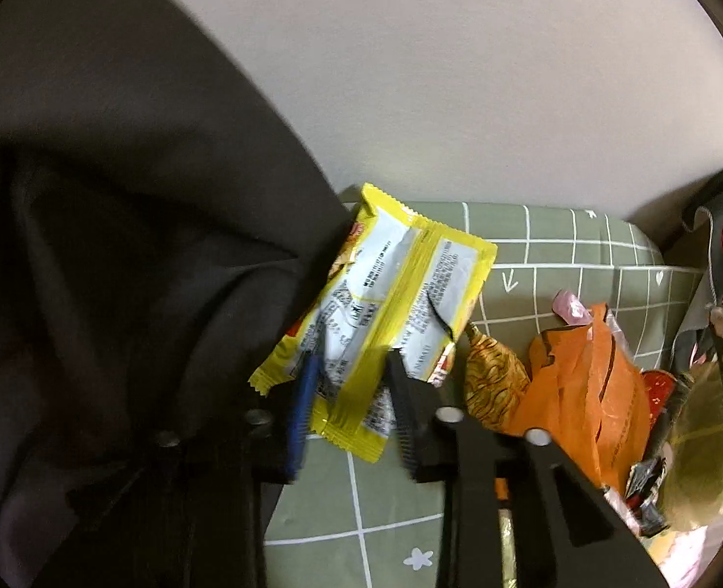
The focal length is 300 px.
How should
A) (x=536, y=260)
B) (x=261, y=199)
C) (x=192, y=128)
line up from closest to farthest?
(x=192, y=128)
(x=261, y=199)
(x=536, y=260)

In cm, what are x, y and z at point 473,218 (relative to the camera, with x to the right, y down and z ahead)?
(7.2, -4.8, 17.9)

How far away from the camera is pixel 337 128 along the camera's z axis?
12.1 centimetres

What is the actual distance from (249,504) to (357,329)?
8.9 cm

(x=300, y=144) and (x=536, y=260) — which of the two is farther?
(x=536, y=260)

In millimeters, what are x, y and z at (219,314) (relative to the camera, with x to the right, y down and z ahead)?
(-63, 9, 123)

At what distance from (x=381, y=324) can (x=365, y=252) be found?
0.113ft

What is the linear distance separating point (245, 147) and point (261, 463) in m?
0.086

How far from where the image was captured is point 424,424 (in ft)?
0.249

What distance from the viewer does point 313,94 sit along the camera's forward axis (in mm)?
104

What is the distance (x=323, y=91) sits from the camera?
0.337 ft

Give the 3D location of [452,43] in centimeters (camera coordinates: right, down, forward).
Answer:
(3.8, -10.1, 8.5)

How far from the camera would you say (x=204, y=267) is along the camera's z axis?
4.49 inches

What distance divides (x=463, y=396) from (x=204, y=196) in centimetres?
15.0

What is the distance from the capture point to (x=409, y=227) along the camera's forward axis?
0.144 m

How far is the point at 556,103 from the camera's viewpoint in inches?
4.25

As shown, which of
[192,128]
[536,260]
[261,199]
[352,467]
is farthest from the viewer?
[536,260]

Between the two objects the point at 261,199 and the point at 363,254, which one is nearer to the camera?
the point at 261,199

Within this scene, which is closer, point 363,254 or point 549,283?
point 363,254

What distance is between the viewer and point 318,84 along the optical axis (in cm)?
10.0

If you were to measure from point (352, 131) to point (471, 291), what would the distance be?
0.091 meters

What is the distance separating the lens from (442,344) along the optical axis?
0.123 m
